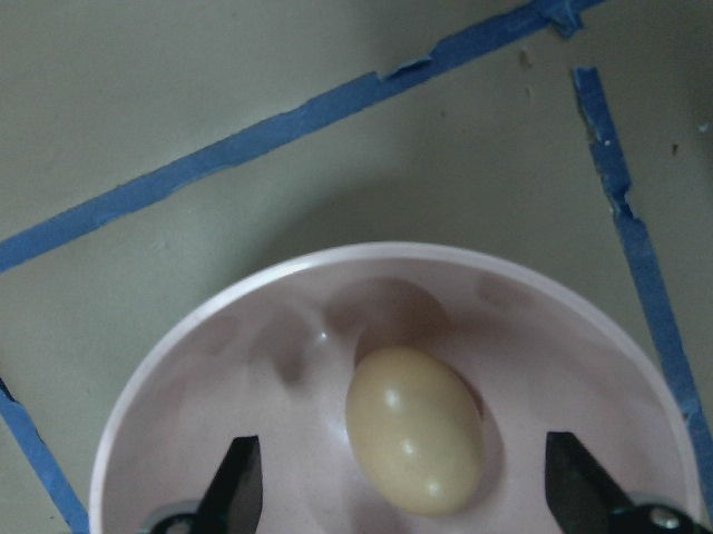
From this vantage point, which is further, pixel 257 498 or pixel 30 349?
pixel 30 349

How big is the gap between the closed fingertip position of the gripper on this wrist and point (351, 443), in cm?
1.9

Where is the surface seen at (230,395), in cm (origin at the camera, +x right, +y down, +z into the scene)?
(-4.3, 4.2, 16.9)

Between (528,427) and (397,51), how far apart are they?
0.446ft

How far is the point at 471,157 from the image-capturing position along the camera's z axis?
17.7 centimetres

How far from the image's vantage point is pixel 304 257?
0.162m

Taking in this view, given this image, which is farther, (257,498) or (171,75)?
(171,75)

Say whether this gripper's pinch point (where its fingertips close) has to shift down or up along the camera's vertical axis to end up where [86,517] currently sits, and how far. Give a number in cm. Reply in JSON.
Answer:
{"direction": "down", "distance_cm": 4.2}

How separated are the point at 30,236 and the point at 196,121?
73mm

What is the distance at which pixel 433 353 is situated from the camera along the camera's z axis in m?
0.184

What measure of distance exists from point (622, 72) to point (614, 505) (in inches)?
5.36

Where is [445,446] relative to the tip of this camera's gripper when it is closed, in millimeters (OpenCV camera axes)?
(14, -2, -1)

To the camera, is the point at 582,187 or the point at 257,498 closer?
the point at 257,498

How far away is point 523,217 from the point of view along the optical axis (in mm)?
182

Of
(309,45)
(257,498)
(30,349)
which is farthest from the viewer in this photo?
(30,349)

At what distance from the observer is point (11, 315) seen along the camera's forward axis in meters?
0.187

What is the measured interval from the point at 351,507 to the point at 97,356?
10.9 cm

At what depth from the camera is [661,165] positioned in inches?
7.02

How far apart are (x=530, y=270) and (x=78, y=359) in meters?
0.168

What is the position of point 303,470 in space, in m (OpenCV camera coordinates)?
(-0.021, 0.074, 0.186)

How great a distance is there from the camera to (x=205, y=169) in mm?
178

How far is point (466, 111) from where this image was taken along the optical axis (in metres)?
0.174

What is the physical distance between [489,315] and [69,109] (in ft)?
0.518

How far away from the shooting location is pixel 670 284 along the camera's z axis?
0.187 metres

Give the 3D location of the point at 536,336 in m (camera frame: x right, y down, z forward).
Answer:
(0.058, 0.024, 0.172)

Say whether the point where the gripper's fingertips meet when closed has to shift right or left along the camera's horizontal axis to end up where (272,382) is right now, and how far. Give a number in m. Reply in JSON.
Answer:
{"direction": "left", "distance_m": 0.043}

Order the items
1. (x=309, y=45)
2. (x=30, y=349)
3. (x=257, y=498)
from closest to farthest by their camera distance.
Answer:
(x=257, y=498), (x=309, y=45), (x=30, y=349)
